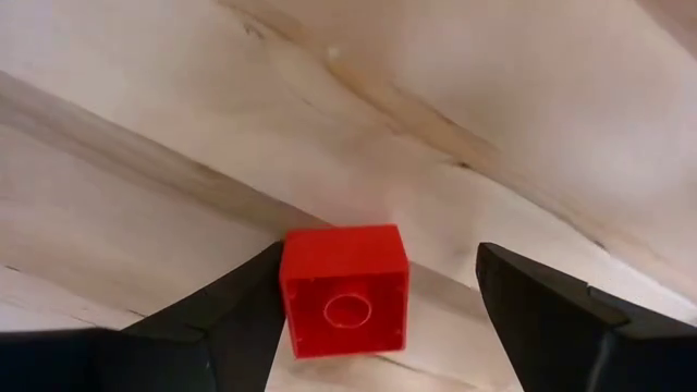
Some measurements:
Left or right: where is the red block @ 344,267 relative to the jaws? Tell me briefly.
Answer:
To reach the red block @ 344,267, the hand has to go left.
